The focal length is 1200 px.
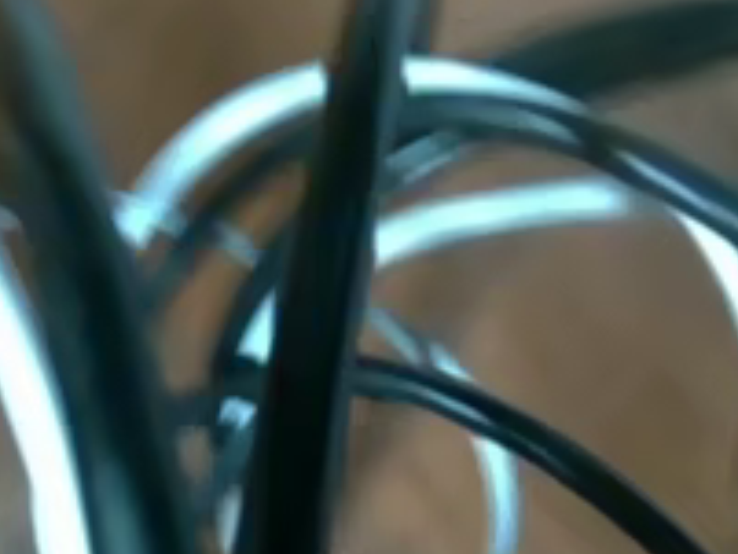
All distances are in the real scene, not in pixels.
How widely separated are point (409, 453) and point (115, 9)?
0.196m

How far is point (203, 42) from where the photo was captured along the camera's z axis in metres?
0.442

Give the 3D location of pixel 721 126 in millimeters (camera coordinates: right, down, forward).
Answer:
(121, -51, 447)

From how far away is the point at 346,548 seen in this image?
390mm

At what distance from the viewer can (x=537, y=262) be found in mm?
426

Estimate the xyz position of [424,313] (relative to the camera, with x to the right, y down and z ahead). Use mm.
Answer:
(17, 13, 417)

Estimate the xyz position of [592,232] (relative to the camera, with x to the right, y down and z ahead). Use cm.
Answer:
(7.5, -1.4, 43.1)

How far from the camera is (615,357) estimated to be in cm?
41.8

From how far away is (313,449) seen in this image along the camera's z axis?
0.083m

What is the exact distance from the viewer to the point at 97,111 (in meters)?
0.431

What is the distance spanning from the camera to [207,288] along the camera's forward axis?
41.4cm

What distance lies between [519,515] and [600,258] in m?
0.095

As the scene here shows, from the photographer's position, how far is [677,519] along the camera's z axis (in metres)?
0.398

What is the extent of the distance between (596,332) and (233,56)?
0.162 meters

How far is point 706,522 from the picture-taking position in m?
0.402
